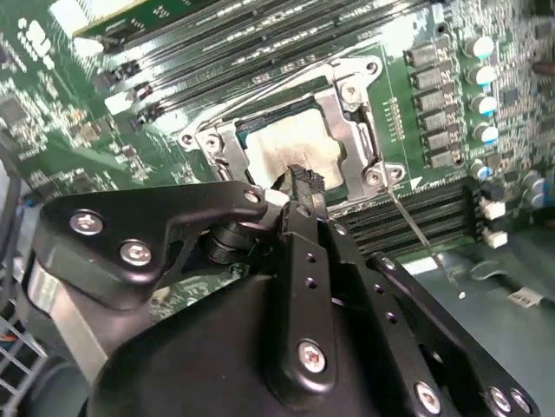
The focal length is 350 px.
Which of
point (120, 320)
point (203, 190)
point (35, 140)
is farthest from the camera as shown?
point (35, 140)

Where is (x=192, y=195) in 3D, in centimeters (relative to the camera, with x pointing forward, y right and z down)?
(9.6, -2.3, -0.3)

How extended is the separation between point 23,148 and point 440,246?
0.778ft

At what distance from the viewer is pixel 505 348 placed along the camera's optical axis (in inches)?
6.13

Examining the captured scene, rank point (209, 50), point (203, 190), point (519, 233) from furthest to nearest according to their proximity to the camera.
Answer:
1. point (519, 233)
2. point (209, 50)
3. point (203, 190)

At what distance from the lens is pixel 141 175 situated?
7.23 inches

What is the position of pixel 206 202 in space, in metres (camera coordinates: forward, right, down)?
(0.097, -0.019, -0.001)

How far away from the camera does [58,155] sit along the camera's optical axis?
0.586ft

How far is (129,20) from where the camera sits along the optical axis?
0.124m

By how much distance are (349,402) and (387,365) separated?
0.036ft

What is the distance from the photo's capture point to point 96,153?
0.583 feet

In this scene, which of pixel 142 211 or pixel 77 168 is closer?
pixel 142 211

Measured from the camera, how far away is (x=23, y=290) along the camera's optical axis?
0.074m

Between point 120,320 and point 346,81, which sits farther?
point 346,81

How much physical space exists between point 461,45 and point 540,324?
5.22 inches

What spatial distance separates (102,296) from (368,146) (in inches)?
5.28

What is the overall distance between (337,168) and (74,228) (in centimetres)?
12.9

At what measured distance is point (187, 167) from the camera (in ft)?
0.594

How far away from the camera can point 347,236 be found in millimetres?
125

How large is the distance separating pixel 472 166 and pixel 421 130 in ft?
0.116

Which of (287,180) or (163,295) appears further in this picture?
(163,295)

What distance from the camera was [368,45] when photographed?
150 mm

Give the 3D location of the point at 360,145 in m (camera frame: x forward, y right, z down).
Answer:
(0.163, 0.040, -0.029)
